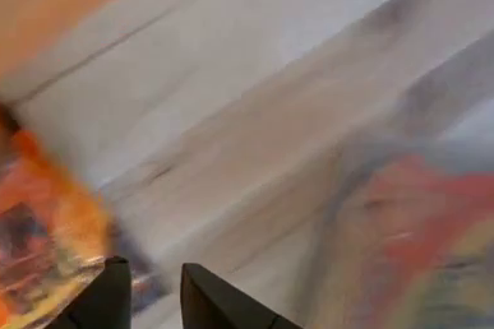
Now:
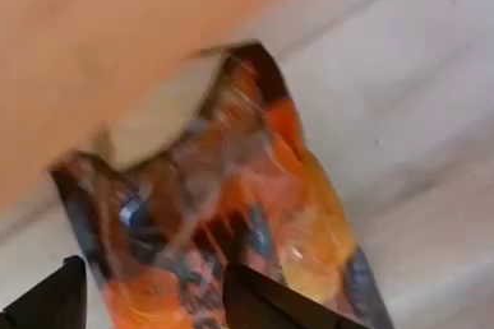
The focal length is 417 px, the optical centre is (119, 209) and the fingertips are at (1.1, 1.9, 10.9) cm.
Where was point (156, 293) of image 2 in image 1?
out of view
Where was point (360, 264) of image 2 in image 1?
[118, 228]
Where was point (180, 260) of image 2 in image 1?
out of view
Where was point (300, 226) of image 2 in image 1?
[60, 212]
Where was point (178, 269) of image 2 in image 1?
out of view
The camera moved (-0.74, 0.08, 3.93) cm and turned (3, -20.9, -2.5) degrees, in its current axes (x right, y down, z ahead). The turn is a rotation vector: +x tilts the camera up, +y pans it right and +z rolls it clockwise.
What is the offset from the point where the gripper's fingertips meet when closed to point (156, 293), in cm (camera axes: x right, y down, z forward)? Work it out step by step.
Same point in image 1: out of view, so can't triangulate
Depth ≈ 11.9 cm
Right of the camera = (x − centre x) × depth ÷ focal length = (156 − 119) × 11.9 ÷ 417 = 1.1 cm
Down from the camera = (y − centre y) × depth ÷ focal length = (293 − 209) × 11.9 ÷ 417 = 2.4 cm
Offset = (right, down, depth) − fingertips = (1.1, 2.4, 11.9) − (1.1, 1.9, 10.9) = (0.0, 0.5, 1.0) cm
Between the fingers? maybe
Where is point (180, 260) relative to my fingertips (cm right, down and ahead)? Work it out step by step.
Same point in image 1: out of view, so can't triangulate
Depth ≈ 11.6 cm
Right of the camera = (x − centre x) × depth ÷ focal length = (180 − 119) × 11.6 ÷ 417 = 1.7 cm
Down from the camera = (y − centre y) × depth ÷ focal length = (260 − 209) × 11.6 ÷ 417 = 1.4 cm
Offset = (right, down, depth) − fingertips = (1.7, 1.4, 11.6) − (1.1, 1.9, 10.9) = (0.6, -0.5, 0.7) cm
Between the fingers? maybe
